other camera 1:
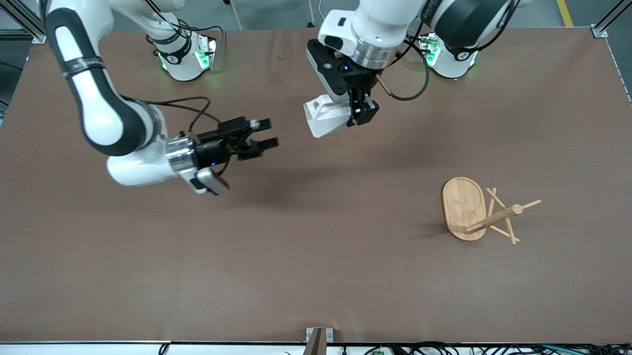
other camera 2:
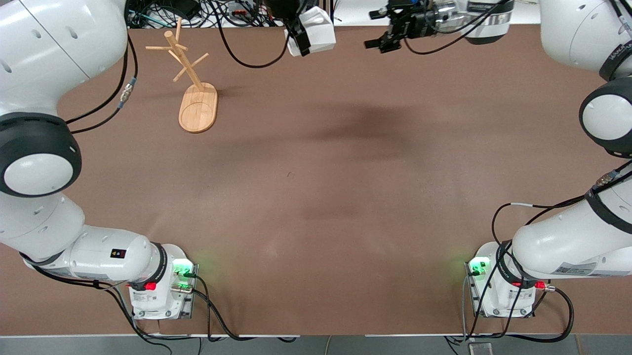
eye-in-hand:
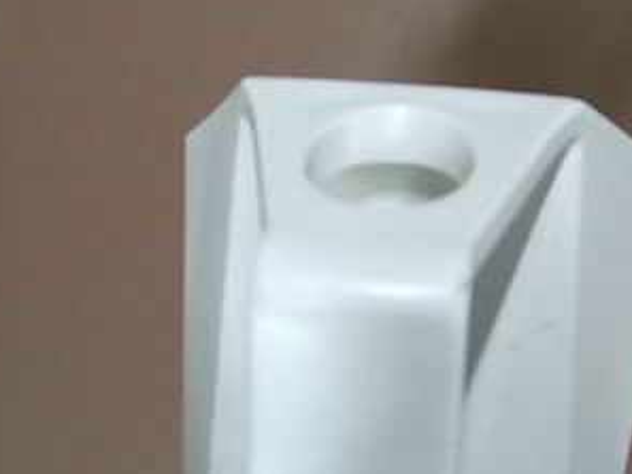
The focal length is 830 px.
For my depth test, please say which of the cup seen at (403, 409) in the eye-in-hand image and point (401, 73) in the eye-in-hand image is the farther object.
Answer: Point (401, 73) in the eye-in-hand image.
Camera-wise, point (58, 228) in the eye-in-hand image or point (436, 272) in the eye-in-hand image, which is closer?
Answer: Point (436, 272) in the eye-in-hand image.
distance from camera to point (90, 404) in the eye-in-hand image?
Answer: Around 59.9 cm.
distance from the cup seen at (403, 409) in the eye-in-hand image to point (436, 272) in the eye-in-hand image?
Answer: Around 1.8 cm.
